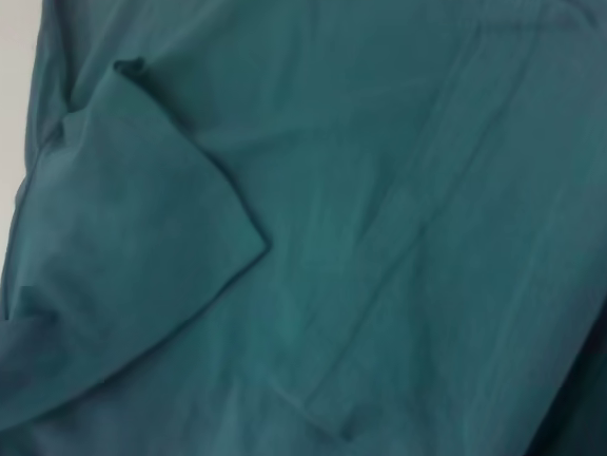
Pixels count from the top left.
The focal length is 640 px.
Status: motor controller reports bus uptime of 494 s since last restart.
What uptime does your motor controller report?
494 s
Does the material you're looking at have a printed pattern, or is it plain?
It is plain, with only creases and folds showing on it.
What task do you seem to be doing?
Handling or folding cloth
Which one is more in the foreground, the shirt @ (387, 193) or the spot at (133, 314)?
the shirt @ (387, 193)
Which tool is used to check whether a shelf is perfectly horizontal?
A spirit level
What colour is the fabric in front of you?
The fabric is a dark teal, or blue-green.
quick q: the spot at (424, 43) farther from cam than the spot at (11, 41)? Reply YES or NO.
NO
